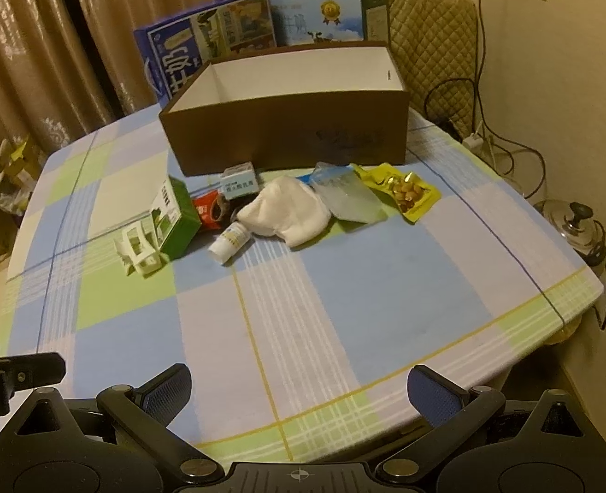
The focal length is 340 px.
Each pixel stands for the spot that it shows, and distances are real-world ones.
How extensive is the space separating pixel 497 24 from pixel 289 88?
26.61 inches

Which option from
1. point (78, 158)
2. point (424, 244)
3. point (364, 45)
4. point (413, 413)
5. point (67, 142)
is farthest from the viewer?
point (67, 142)

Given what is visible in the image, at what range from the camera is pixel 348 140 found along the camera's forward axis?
45.3 centimetres

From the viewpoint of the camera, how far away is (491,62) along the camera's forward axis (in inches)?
32.58

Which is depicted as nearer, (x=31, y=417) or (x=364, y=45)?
(x=31, y=417)

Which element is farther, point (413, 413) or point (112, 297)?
point (112, 297)

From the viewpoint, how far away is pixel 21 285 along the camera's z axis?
1.397 ft

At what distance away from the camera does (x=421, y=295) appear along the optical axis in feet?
1.071

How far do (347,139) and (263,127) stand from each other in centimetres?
11.3

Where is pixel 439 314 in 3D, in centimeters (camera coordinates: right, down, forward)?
(13.1, 6.3, 30.8)

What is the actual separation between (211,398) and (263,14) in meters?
0.734

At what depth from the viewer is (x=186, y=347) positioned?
1.053 ft

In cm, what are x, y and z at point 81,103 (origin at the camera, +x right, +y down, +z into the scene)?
(-109.0, -74.8, 136.4)

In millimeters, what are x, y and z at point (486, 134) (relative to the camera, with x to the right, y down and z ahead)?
(595, -379, 975)

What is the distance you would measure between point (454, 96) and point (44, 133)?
1917 mm

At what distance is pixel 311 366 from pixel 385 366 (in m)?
0.066

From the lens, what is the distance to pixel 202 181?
0.512 metres

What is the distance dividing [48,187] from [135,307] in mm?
494

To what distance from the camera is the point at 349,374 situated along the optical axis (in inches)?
11.09

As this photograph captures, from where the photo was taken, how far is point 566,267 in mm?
317

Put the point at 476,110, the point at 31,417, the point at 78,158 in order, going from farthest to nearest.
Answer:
the point at 476,110 → the point at 78,158 → the point at 31,417

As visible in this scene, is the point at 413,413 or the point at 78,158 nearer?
the point at 413,413

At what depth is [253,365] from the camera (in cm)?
30.0
